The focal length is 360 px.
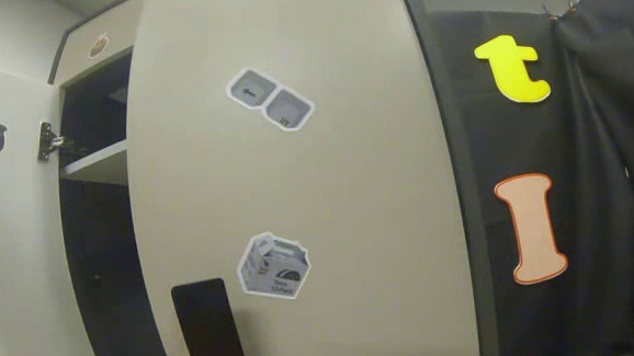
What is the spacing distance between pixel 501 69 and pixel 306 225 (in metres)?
0.907

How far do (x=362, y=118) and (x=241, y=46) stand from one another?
152 millimetres

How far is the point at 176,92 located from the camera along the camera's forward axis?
0.321m

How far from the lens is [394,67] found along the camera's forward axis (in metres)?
0.300

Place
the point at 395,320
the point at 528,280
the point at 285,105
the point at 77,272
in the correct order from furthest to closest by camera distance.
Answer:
the point at 528,280
the point at 77,272
the point at 285,105
the point at 395,320

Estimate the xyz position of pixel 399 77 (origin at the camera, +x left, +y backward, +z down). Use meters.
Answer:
(-0.069, -0.297, -0.105)

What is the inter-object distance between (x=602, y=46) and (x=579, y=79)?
6.51 inches

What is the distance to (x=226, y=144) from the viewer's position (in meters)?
0.299

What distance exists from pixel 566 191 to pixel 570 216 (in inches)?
3.03

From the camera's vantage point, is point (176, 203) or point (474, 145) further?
point (474, 145)

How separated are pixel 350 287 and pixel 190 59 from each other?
0.973 ft

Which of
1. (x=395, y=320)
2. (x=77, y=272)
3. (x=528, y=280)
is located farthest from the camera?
(x=528, y=280)

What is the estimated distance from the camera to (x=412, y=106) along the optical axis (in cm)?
29.0

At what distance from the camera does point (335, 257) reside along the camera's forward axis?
268 millimetres

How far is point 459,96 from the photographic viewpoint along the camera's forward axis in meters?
0.858

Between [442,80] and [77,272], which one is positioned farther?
[77,272]

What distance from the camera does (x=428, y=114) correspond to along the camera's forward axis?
288 mm

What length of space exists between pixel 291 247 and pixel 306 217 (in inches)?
1.16

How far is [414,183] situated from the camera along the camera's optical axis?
0.276 m

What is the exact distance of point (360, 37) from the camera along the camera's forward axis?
0.310 metres

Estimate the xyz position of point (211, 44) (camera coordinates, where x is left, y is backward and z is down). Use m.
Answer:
(0.112, -0.331, -0.162)

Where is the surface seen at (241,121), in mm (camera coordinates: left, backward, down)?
(66, -302, -59)

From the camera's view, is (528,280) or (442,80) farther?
(528,280)
